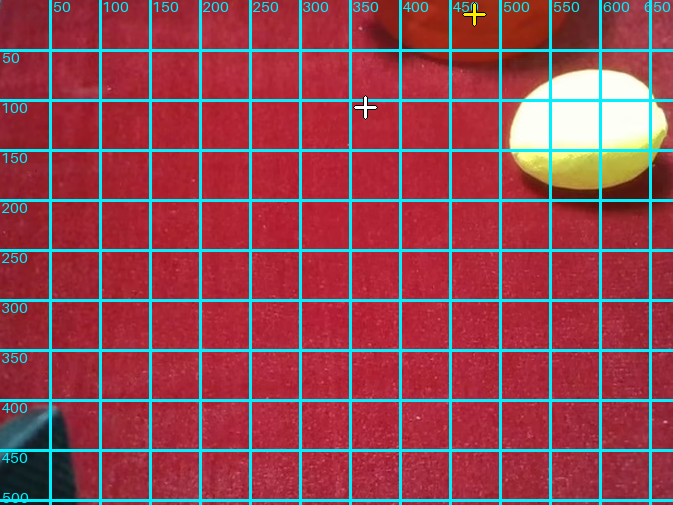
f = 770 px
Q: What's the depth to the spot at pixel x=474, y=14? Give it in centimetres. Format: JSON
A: {"estimate_cm": 45.4}
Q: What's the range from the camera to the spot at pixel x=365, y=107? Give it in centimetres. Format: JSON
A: {"estimate_cm": 47.9}
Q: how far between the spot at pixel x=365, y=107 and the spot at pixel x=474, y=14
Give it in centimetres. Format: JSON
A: {"estimate_cm": 8.4}
